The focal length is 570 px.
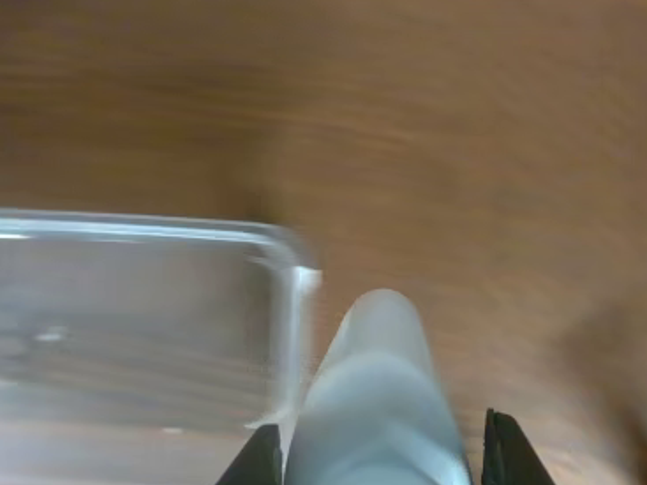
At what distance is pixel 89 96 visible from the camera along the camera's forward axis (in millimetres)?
349

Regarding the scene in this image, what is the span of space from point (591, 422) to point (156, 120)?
311 mm

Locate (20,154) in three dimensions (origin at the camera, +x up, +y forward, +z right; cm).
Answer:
(5.3, 35.2, -18.2)

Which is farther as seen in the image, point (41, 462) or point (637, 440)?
point (41, 462)

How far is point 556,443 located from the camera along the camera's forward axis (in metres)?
0.324

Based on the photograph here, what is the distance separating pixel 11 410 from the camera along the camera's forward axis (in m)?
0.351

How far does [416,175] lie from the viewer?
332 mm

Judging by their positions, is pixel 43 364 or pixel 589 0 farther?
pixel 43 364

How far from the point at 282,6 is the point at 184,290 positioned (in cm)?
17.8

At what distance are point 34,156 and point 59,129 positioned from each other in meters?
0.022

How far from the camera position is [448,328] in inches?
12.97

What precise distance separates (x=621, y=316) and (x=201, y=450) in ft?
0.846

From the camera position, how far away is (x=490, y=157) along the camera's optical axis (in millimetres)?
329

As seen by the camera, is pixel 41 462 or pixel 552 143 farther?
pixel 41 462

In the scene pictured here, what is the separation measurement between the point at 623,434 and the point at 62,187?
1.184ft

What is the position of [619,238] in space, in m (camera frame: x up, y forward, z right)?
(0.002, 0.322, 0.172)

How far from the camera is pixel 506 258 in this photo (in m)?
0.327

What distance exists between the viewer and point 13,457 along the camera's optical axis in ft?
1.150

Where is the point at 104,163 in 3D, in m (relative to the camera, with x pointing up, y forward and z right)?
(0.047, 0.348, -0.130)

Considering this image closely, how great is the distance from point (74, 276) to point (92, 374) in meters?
0.060

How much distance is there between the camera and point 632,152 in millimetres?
322
